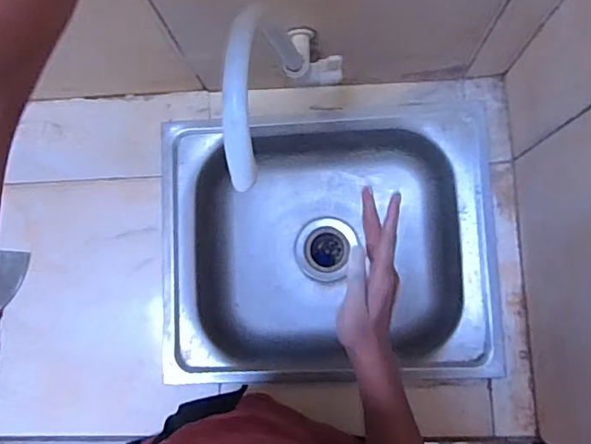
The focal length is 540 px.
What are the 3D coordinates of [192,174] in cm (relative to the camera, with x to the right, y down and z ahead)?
(-16.4, -7.5, 84.9)

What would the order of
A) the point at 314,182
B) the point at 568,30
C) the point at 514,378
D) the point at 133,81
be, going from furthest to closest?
the point at 314,182, the point at 133,81, the point at 514,378, the point at 568,30

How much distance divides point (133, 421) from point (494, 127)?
0.706m

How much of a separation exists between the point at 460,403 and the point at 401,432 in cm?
29.1

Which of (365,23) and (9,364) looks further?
(9,364)

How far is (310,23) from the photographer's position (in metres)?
0.671

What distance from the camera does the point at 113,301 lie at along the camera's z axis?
837mm

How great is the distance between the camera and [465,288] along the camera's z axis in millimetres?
806

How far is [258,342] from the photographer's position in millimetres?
935

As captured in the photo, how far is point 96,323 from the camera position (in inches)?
32.79

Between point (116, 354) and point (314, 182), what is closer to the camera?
point (116, 354)

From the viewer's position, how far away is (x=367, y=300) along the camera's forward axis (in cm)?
55.1

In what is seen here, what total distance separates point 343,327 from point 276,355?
416 millimetres

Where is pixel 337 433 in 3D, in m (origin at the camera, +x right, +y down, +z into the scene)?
(0.046, 0.236, 0.597)

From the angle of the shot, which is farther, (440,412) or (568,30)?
(440,412)

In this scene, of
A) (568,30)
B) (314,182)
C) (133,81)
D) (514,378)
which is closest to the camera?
(568,30)

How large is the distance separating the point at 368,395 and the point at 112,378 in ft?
1.479

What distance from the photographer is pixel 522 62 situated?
0.758m

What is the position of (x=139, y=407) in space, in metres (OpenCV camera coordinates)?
(-0.236, 0.281, 0.806)

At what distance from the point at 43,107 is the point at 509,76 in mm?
727

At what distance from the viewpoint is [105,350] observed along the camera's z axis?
827 mm

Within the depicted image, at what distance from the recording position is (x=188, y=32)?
2.224 ft

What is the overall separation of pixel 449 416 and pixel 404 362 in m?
0.122
